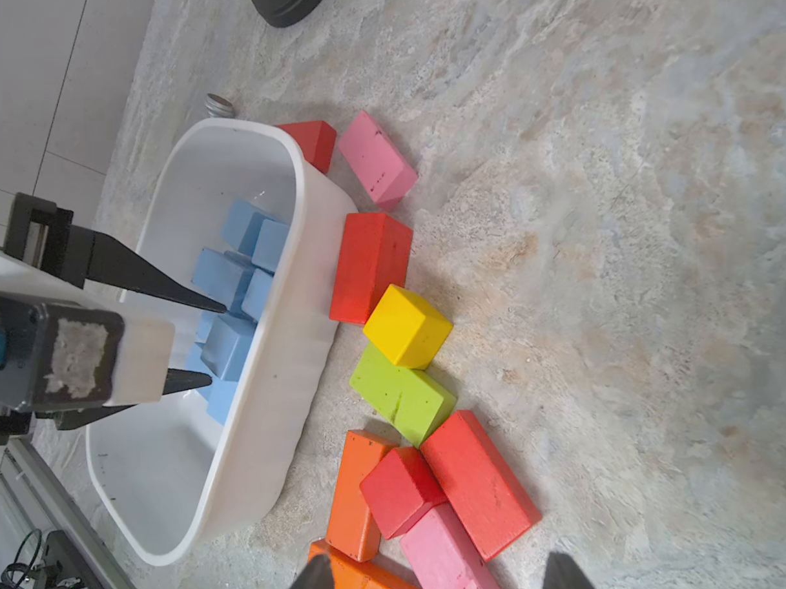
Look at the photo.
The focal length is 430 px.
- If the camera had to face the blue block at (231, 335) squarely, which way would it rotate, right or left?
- Left
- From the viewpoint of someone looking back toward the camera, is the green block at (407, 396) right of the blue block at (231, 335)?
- No
